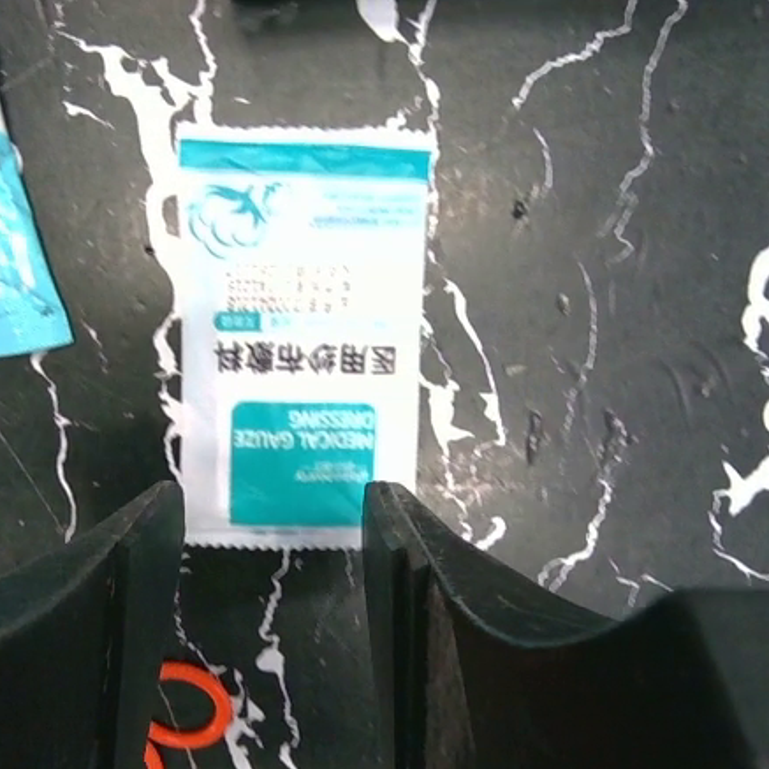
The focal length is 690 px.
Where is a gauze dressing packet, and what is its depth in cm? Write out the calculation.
Location: (301, 220)
Opposite edges: (298, 548), (305, 129)
Size in pixels = sqrt((305 - 298)^2 + (548 - 129)^2) = 419 px
True size ≈ 10.2 cm
Depth = focal length * true size / size in pixels = 690 * 10.2 / 419 = 16.8 cm
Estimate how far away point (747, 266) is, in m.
0.175
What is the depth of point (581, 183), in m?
0.168
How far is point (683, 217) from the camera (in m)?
0.172
